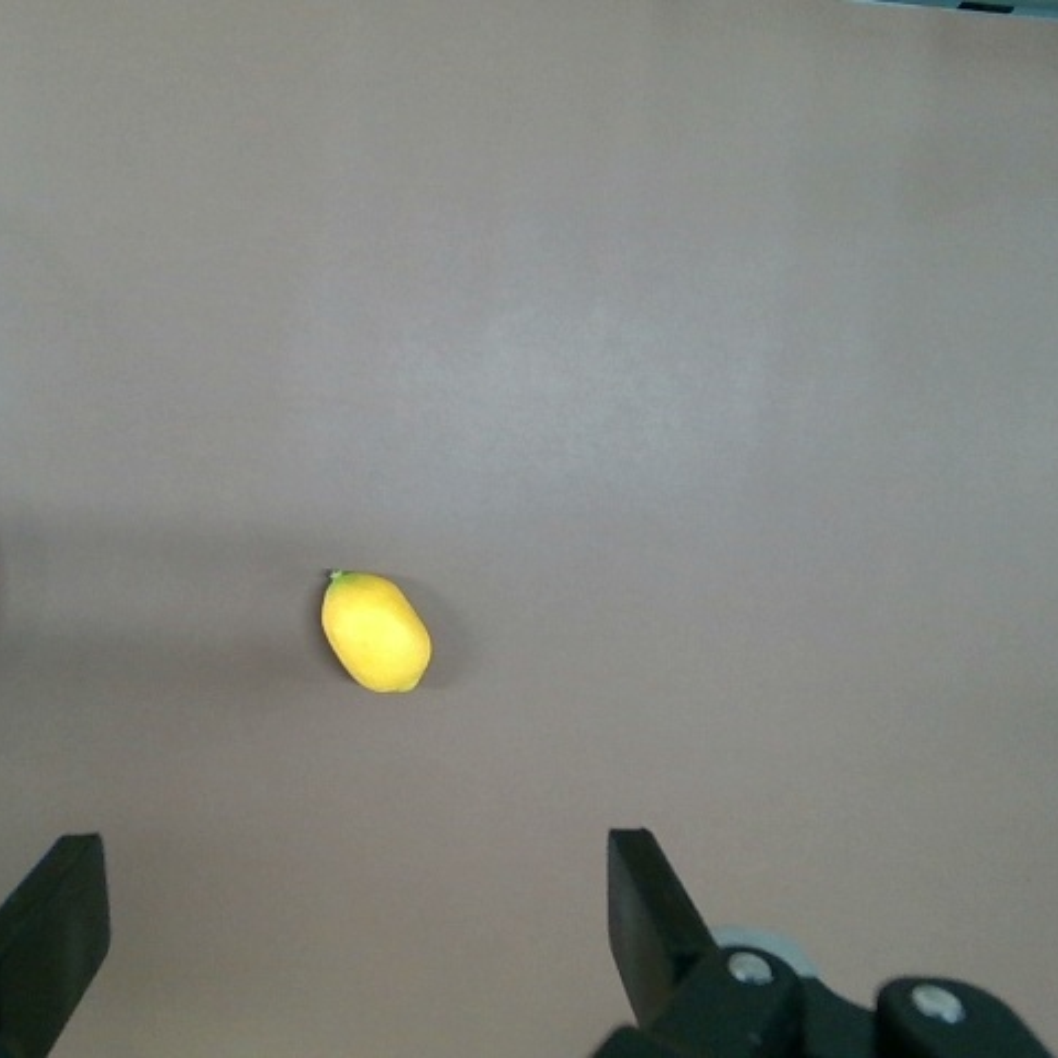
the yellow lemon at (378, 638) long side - 9.2 cm.
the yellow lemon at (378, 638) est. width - 5.7 cm.
